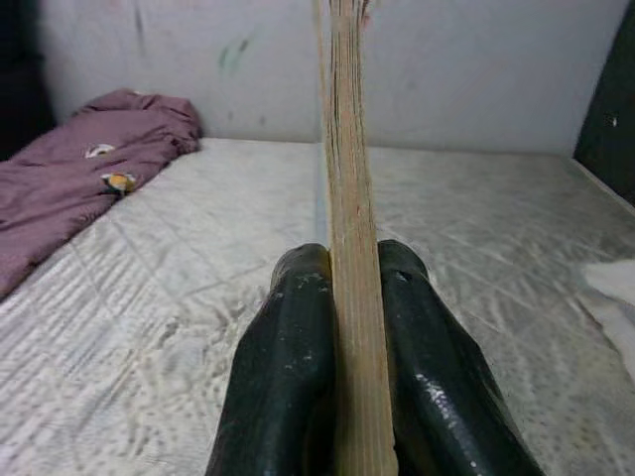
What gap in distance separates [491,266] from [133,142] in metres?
1.048

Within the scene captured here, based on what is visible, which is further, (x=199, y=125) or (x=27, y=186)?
(x=199, y=125)

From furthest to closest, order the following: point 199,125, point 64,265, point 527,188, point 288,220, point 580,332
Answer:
point 199,125, point 527,188, point 288,220, point 64,265, point 580,332

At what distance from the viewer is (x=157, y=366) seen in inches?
22.23

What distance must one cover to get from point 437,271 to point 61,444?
621mm

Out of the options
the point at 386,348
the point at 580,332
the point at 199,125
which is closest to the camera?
the point at 386,348

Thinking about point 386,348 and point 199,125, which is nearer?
point 386,348

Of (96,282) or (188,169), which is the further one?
(188,169)

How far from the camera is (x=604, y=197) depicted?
40.24 inches

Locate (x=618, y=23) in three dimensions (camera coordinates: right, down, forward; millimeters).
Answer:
(803, -573, 1084)

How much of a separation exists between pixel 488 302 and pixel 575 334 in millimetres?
133

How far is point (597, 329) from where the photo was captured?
2.094 ft

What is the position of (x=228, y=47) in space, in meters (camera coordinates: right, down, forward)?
(-0.285, -0.600, 1.275)

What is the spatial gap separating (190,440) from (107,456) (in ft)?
0.293

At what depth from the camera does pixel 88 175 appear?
1.039m

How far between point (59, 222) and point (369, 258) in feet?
3.186

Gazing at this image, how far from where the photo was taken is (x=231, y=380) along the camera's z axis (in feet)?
0.212

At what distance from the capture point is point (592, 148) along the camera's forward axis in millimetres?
1157

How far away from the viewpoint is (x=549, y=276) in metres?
0.751

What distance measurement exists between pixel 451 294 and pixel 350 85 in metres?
0.660

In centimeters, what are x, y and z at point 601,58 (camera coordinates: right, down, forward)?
(79.3, -50.3, 113.1)

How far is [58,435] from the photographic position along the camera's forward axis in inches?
18.83

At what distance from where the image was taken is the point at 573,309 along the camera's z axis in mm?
677
